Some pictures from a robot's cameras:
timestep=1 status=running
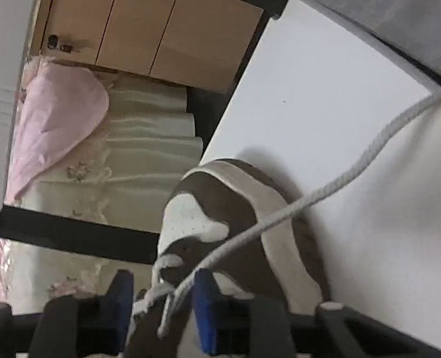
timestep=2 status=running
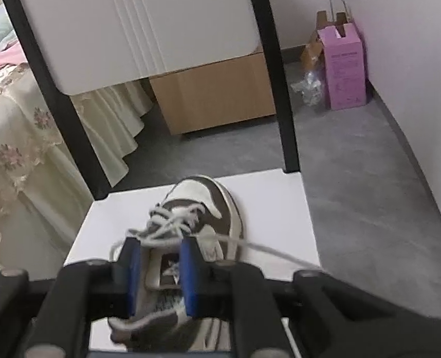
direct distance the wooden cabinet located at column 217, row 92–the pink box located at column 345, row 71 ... 43.9 centimetres
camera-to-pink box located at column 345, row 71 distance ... 119.4 centimetres
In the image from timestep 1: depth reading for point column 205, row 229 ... 23.1 centimetres
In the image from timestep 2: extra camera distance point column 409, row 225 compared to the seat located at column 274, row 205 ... 37.7 centimetres
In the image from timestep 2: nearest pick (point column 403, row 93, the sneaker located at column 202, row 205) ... the sneaker located at column 202, row 205
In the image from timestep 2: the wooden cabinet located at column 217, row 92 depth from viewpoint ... 123.0 centimetres
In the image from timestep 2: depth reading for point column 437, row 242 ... 83.4 centimetres
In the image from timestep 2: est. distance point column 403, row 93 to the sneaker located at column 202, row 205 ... 74.0 centimetres
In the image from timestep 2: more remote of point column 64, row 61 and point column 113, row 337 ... point column 64, row 61
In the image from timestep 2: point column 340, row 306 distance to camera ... 8.1 centimetres
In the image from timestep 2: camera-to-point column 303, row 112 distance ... 133.7 centimetres
